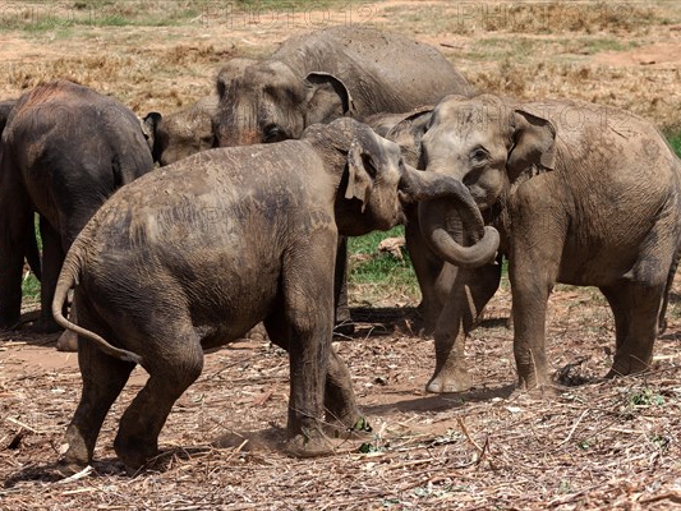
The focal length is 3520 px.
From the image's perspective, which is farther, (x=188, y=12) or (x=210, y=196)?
(x=188, y=12)

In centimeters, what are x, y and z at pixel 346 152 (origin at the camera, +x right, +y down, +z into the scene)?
(3, -45, 1524)

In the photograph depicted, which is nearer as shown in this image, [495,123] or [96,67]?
[495,123]

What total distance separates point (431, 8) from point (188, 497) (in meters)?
38.3

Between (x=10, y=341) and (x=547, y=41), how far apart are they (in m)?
24.0

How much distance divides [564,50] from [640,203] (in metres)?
27.7

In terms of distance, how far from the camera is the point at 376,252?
93.4 ft

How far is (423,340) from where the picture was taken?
75.1 feet

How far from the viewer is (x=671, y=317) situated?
2363cm

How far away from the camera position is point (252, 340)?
2345cm

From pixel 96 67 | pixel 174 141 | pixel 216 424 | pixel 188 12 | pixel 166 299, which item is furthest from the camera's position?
pixel 188 12

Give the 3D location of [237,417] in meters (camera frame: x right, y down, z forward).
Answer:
(-0.52, 0.81, 17.65)

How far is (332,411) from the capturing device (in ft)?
52.5

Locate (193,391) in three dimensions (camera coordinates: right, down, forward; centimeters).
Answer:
(-82, 76, 1954)

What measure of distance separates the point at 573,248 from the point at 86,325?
4.52m

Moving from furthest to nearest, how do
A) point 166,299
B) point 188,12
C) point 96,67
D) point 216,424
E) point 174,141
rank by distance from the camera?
point 188,12 → point 96,67 → point 174,141 → point 216,424 → point 166,299

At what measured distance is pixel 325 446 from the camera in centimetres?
1512

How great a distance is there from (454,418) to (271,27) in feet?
107

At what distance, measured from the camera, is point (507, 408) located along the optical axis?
16.3 m

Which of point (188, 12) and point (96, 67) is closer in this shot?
point (96, 67)

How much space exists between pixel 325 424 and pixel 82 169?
840cm

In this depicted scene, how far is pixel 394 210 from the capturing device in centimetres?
1556

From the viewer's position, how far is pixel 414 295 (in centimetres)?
2636
